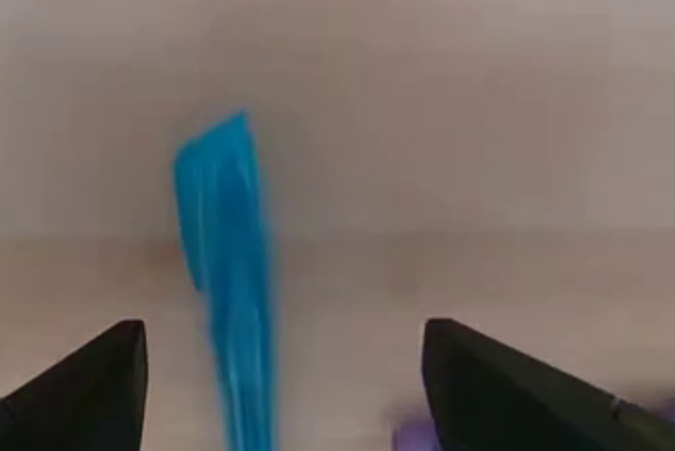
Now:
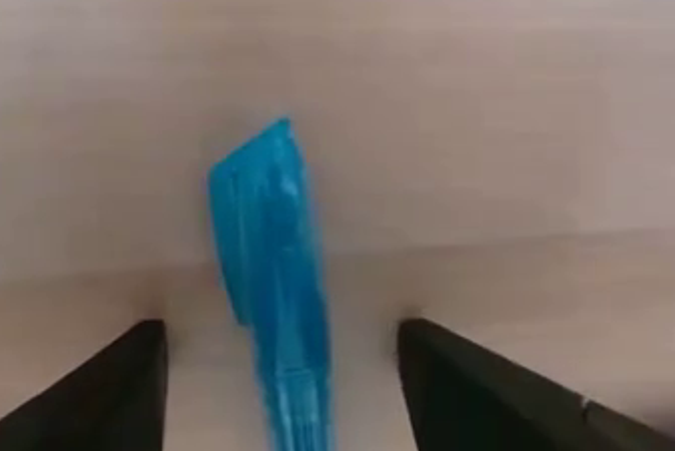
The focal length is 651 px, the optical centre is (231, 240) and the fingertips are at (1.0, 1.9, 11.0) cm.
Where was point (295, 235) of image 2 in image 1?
[247, 216]
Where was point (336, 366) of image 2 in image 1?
[280, 333]
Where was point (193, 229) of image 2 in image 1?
[165, 203]
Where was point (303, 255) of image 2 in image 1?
[254, 234]
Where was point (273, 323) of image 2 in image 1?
[226, 292]
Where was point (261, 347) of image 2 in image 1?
[214, 312]
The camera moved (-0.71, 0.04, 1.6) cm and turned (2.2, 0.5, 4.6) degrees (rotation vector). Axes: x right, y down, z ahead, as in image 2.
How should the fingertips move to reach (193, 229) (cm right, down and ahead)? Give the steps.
Same point in image 1: (165, 203)
Lens distortion: small
Corrected for the turn = (165, 203) rotated by (-2.2, -0.5, -4.6) degrees = (158, 234)
Parallax in x = 158 - 193 = -35 px
Pixels from centre = 158 - 231 = -73 px
Depth = (focal length * move right - pixels from centre * move ahead) / parallax = (651 * (-0.71) - (-73) * 1.6) / (-35) = (-462.21 - (-116.8)) / (-35) = -345.41 / (-35) = 9.9 cm
Right of the camera = (x - centre x) * depth / focal length = (193 - 231) * 9.9 / 651 = -0.6 cm
Down from the camera = (y - centre y) * depth / focal length = (229 - 240) * 9.9 / 651 = -0.2 cm
Offset = (right, down, depth) - fingertips = (-0.6, -0.2, 9.9) - (1.0, 1.9, 11.0) = (-1.6, -2.1, -1.1) cm
Between the fingers? no
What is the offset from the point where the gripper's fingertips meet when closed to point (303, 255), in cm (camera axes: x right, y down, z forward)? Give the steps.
Same point in image 1: (254, 234)
Lens distortion: small
Corrected for the turn = (254, 234) rotated by (-2.2, -0.5, -4.6) degrees = (249, 257)
Parallax in x = 249 - 303 = -54 px
Pixels from centre = 249 - 231 = 18 px
Depth = (focal length * move right - pixels from centre * move ahead) / parallax = (651 * (-0.71) - 18 * 1.6) / (-54) = (-462.21 - 28.8) / (-54) = -491.01 / (-54) = 9.1 cm
Right of the camera = (x - centre x) * depth / focal length = (303 - 231) * 9.1 / 651 = 1.0 cm
Down from the camera = (y - centre y) * depth / focal length = (255 - 240) * 9.1 / 651 = 0.2 cm
Offset = (right, down, depth) - fingertips = (1.0, 0.2, 9.1) - (1.0, 1.9, 11.0) = (0.0, -1.7, -1.9) cm
Between the fingers? no
